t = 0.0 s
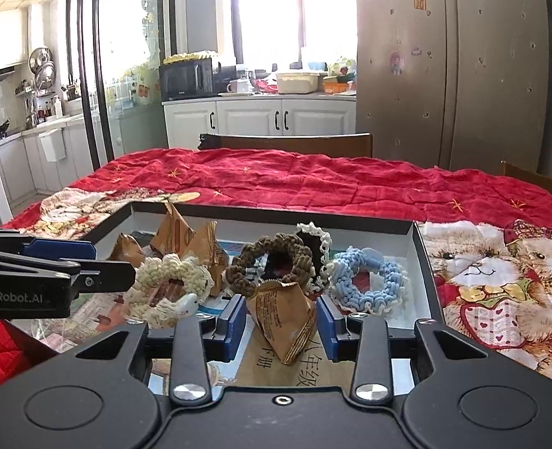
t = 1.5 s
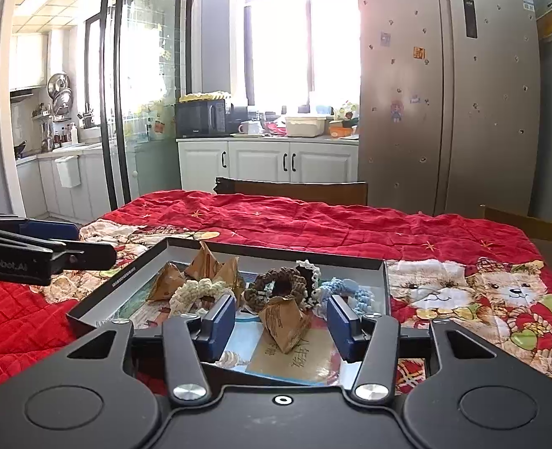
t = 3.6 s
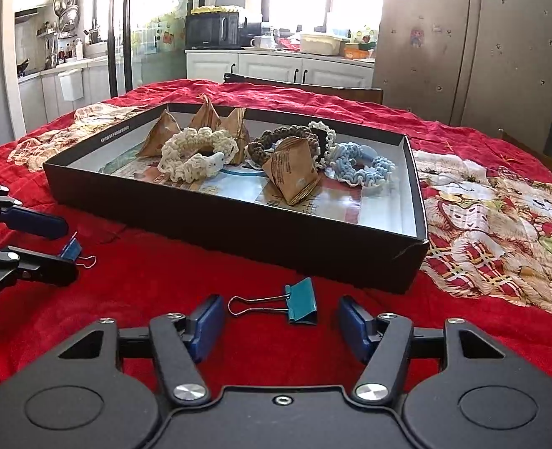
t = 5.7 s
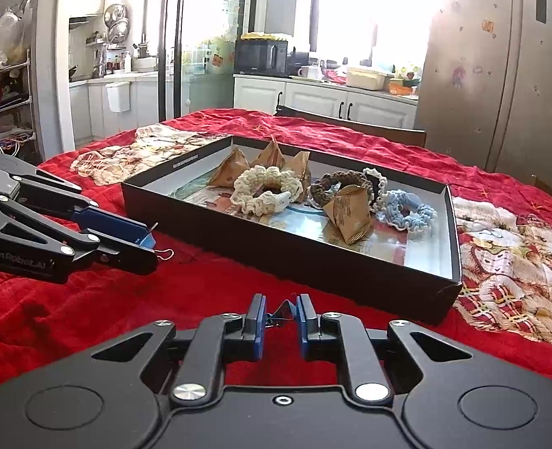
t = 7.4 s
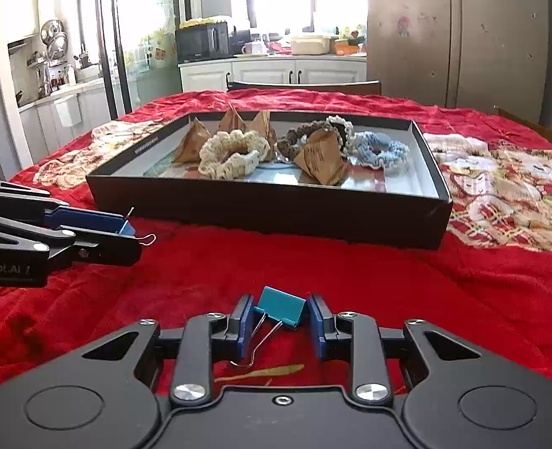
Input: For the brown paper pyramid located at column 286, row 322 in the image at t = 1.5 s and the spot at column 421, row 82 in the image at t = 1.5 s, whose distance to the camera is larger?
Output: The spot at column 421, row 82 in the image at t = 1.5 s is further.
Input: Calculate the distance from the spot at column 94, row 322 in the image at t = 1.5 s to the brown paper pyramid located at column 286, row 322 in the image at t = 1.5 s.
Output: Somewhere around 21.8 centimetres.
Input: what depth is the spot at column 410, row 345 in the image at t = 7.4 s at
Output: It's about 7.7 centimetres away.
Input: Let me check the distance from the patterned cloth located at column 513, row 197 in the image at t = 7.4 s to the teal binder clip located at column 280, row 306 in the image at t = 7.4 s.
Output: I'd say 28.5 centimetres.
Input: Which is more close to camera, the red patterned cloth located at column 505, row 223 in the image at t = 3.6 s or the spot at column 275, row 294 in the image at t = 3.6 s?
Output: The spot at column 275, row 294 in the image at t = 3.6 s is in front.
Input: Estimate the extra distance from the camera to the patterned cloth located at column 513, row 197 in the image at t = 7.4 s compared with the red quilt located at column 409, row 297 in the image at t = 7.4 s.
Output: Roughly 8.9 centimetres.
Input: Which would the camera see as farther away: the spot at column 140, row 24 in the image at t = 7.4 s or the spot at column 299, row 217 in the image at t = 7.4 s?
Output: I'd go with the spot at column 140, row 24 in the image at t = 7.4 s.
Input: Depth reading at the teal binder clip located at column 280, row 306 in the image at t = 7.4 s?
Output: It's roughly 14.5 centimetres from the lens.
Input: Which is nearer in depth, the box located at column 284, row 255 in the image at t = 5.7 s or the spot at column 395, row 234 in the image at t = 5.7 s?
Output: The closer one is the box located at column 284, row 255 in the image at t = 5.7 s.
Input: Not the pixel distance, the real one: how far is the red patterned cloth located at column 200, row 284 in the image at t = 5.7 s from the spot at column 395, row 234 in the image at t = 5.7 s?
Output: Straight line: 19.6 centimetres.
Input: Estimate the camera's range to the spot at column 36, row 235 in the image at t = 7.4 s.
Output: I'd estimate 12.0 centimetres.
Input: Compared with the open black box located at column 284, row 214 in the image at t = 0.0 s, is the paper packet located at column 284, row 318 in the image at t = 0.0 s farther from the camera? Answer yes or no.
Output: No.
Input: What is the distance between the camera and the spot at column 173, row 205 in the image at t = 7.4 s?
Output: Maybe 24.8 centimetres.
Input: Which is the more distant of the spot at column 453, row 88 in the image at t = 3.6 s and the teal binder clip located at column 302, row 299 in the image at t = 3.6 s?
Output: The spot at column 453, row 88 in the image at t = 3.6 s, I'd say.
